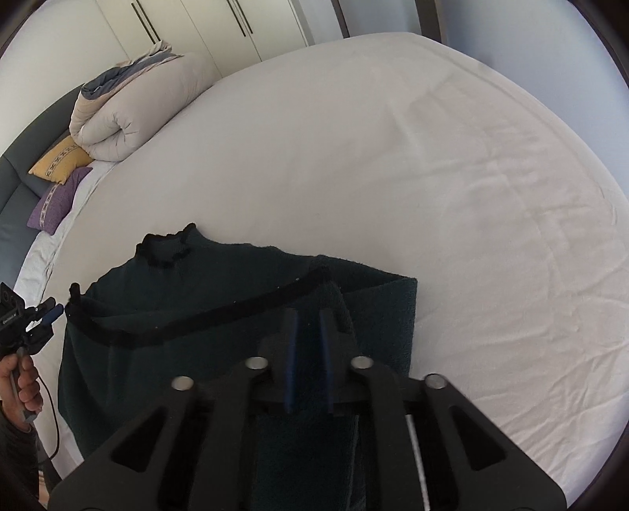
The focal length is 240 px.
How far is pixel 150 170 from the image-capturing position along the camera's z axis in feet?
1.343

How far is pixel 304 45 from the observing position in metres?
1.260

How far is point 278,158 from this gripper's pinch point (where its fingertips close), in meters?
0.179

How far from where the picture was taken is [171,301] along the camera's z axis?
190 mm

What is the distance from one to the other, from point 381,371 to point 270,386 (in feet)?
0.122

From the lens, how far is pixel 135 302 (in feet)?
0.679

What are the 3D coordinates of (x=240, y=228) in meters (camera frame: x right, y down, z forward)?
(-0.057, -0.020, 0.200)

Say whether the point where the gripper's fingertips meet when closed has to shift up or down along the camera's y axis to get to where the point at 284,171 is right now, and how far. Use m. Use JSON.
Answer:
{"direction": "up", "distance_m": 0.115}

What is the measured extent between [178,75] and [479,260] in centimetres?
116.9

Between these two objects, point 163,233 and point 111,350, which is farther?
point 163,233

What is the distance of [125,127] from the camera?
61.0cm

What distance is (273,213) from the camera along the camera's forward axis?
0.647 feet

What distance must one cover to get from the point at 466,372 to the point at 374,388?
0.241ft

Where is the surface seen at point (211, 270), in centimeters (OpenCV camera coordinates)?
(-8.1, 1.4, 19.2)

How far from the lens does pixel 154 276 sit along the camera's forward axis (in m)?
0.214

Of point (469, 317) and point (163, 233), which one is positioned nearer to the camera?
point (469, 317)

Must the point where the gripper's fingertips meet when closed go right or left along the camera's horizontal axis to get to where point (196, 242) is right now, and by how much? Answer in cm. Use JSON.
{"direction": "left", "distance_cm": 10.7}

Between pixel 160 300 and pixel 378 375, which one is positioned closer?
pixel 378 375

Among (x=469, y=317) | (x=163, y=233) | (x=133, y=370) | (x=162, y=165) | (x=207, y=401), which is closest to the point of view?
(x=207, y=401)

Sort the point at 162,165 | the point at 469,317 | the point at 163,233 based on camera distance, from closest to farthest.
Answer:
the point at 469,317, the point at 163,233, the point at 162,165

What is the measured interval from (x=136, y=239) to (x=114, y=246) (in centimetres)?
6.9

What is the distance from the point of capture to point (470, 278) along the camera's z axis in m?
0.120

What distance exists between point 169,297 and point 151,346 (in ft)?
0.162

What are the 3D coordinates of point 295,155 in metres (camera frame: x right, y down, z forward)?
(-0.013, -0.101, 0.236)

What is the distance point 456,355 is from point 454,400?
60 mm

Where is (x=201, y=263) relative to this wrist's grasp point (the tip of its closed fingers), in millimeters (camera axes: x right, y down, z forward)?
(-95, -27, 70)

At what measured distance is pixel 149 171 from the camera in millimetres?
405
